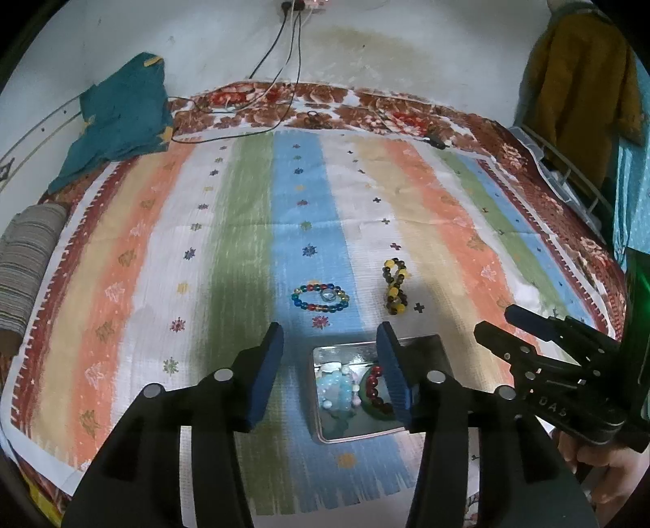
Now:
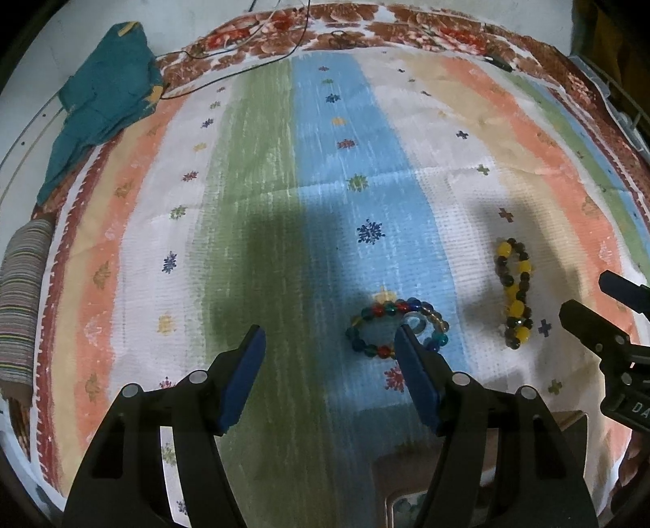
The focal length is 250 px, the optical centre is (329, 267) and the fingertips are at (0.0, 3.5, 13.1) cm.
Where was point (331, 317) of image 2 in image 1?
[284, 289]
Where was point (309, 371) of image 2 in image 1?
[270, 313]
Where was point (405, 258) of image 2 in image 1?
[327, 264]
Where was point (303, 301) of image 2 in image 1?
[269, 281]
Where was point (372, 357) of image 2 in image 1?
[305, 309]
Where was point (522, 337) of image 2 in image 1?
[399, 309]
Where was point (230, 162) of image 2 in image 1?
[230, 203]
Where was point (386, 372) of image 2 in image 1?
[313, 318]
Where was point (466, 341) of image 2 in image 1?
[361, 308]
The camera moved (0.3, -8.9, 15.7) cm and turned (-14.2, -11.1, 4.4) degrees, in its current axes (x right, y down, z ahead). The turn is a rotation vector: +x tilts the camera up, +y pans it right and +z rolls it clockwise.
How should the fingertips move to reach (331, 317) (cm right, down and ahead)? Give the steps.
In image 1: (284, 289)
Lens distortion: small
Corrected for the turn = (284, 289) rotated by (14.2, 11.1, -4.4) degrees = (332, 228)
Disparity in y = 228 - 317 = -89 px
Pixels from centre = 228 - 267 = -39 px
Depth = (focal length * move down - pixels from centre * move ahead) / disparity = (250 * (-8.9) - (-39) * 15.7) / (-89) = (-2225 - (-612.3)) / (-89) = -1612.7 / (-89) = 18.1 cm
Right of the camera = (x - centre x) * depth / focal length = (331 - 329) * 18.1 / 250 = 0.1 cm
Down from the camera = (y - centre y) * depth / focal length = (317 - 267) * 18.1 / 250 = 3.6 cm
Offset = (right, down, depth) - fingertips = (0.1, 3.6, 18.1) - (0.0, 3.5, 13.1) = (0.1, 0.1, 5.0) cm
Between the fingers? no
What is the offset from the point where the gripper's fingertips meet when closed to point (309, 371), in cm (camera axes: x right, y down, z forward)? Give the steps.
In image 1: (270, 313)
Lens distortion: small
Corrected for the turn = (270, 313) rotated by (14.2, 11.1, -4.4) degrees = (321, 252)
Disparity in y = 252 - 371 = -119 px
Pixels from centre = 252 - 267 = -15 px
Depth = (focal length * move down - pixels from centre * move ahead) / disparity = (250 * (-8.9) - (-15) * 15.7) / (-119) = (-2225 - (-235.5)) / (-119) = -1989.5 / (-119) = 16.7 cm
Right of the camera ≈ -1.4 cm
Down from the camera ≈ 7.3 cm
Offset = (right, down, depth) - fingertips = (-1.4, 7.3, 16.7) - (0.0, 3.5, 13.1) = (-1.4, 3.8, 3.6) cm
Between the fingers? no
